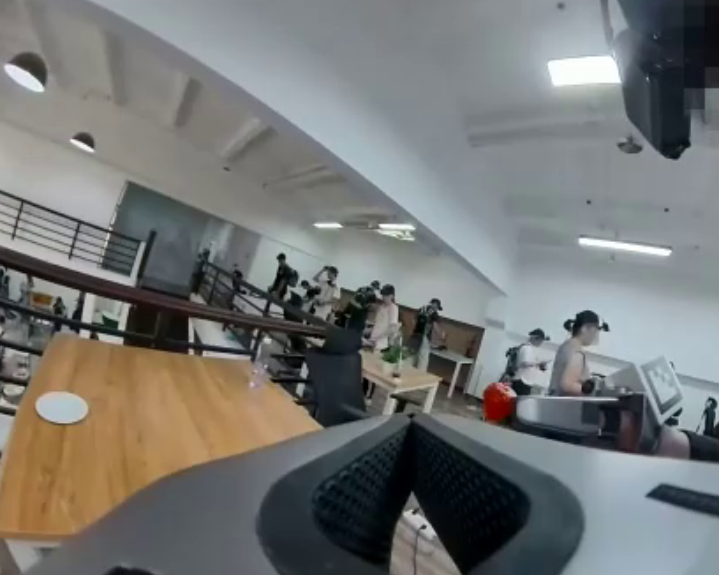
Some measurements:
How much extra depth does the point at (626, 433) have over the point at (284, 514)? In mm, please. Format: JSON Answer: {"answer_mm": 94}
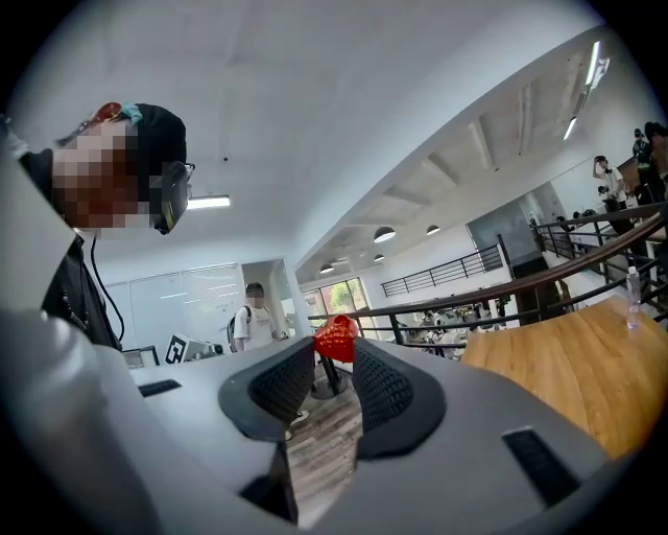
How much extra depth does the red strawberry at (335, 338) have over the point at (420, 378)? In mm, please. Format: JSON Answer: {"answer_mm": 45}
